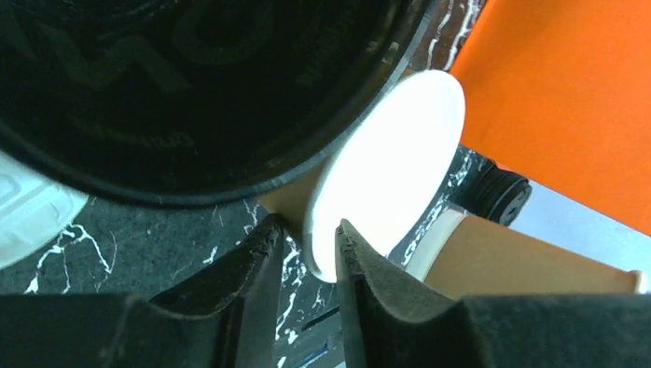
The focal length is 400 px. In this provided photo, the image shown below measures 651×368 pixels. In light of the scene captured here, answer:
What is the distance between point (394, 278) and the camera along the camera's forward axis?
8.9 centimetres

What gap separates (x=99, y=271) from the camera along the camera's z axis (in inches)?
7.51

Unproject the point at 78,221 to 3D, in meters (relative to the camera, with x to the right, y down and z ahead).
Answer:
(-0.106, 0.016, 0.169)

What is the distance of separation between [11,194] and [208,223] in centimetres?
11.7

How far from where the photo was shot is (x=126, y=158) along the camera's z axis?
63 mm

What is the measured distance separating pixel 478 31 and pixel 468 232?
0.642 feet

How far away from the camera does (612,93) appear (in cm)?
27.6

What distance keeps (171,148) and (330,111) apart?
35mm

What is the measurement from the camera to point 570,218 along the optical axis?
0.691m

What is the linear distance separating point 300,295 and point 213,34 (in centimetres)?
29.4

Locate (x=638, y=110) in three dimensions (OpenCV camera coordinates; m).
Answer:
(0.207, -0.049, 0.268)

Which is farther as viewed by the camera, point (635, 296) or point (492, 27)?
point (492, 27)

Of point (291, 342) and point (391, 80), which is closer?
point (391, 80)

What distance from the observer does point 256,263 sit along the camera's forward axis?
9.7 cm

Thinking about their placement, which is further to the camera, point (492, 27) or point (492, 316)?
point (492, 27)

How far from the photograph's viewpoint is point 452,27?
0.310 metres

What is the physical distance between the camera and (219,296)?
75 mm

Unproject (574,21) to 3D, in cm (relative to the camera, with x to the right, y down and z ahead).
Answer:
(17.8, -11.6, 28.9)

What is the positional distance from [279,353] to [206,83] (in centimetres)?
36.9

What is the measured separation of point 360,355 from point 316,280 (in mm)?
302

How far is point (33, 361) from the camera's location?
0.029 metres

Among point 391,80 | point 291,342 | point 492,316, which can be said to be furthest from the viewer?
point 291,342

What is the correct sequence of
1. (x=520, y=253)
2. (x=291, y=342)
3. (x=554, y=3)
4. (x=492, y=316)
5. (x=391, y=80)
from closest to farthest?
(x=492, y=316)
(x=391, y=80)
(x=520, y=253)
(x=554, y=3)
(x=291, y=342)
